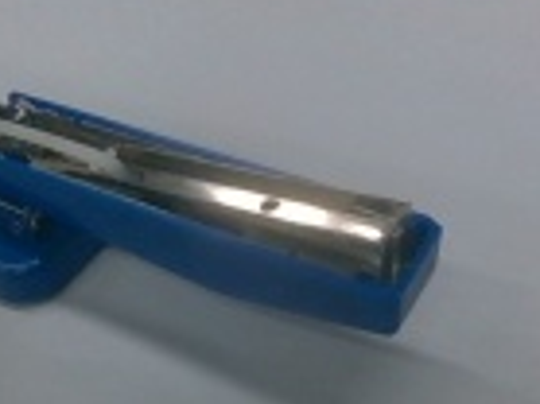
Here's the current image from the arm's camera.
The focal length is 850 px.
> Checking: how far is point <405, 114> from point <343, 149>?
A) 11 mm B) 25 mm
B) 25 mm
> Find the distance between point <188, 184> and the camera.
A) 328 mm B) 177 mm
B) 177 mm
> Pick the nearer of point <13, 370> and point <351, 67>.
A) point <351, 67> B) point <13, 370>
B) point <13, 370>
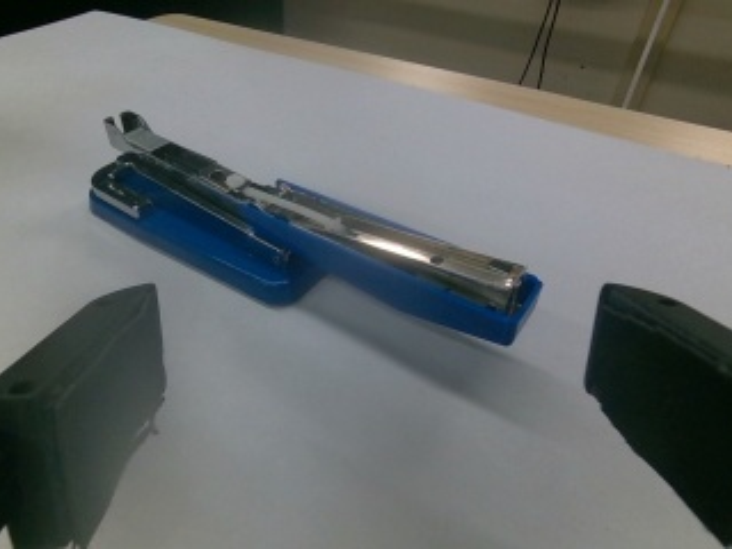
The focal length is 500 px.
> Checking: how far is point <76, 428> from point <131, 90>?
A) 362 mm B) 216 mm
A) 362 mm
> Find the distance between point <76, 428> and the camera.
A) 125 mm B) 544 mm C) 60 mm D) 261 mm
C) 60 mm
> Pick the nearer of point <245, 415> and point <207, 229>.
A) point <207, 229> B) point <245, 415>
B) point <245, 415>
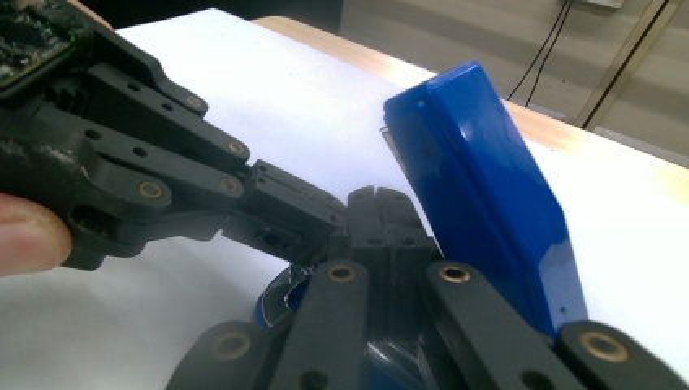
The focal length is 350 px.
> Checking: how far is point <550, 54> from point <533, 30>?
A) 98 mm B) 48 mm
A) 98 mm
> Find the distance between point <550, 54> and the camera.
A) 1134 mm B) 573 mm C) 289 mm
A) 1134 mm
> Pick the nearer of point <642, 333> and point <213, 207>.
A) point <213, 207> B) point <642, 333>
A) point <213, 207>
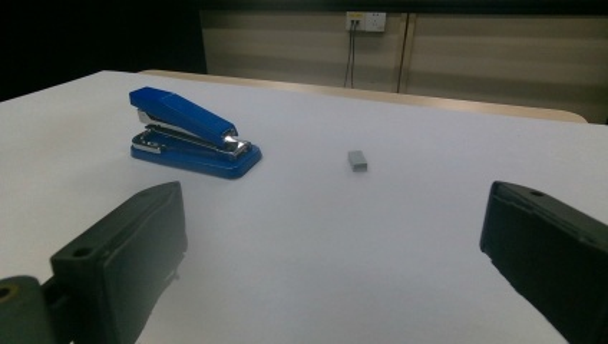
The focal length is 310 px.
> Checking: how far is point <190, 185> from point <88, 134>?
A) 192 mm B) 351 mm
A) 192 mm
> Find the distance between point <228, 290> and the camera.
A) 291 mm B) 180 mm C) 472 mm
B) 180 mm
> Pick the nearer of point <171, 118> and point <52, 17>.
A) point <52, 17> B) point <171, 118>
B) point <171, 118>
